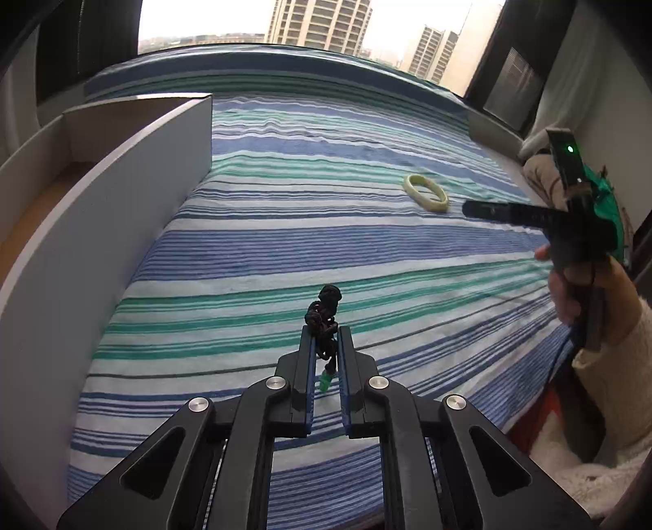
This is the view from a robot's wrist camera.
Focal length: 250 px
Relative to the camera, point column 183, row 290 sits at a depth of 18.0 centimeters.
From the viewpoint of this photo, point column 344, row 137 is 41.5 centimeters away.
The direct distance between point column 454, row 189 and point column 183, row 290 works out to 45.0 centimeters.
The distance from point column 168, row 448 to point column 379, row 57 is 97.6 centimeters.
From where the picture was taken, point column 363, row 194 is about 31.2 centimeters away.
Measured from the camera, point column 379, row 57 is 60.7 centimeters away.
